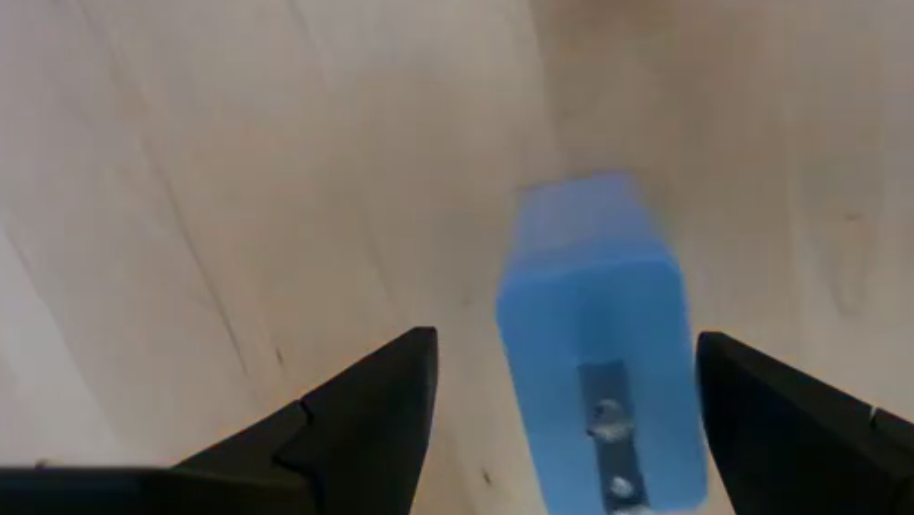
To point directly at the blue block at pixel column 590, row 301, which way does the arm need to shift in the wrist camera view, upward or downward? Answer in JSON.
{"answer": "up"}
Please report the distance between the lens and the blue block. (Unit: inches) Answer in JSON.
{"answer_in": 3.8}
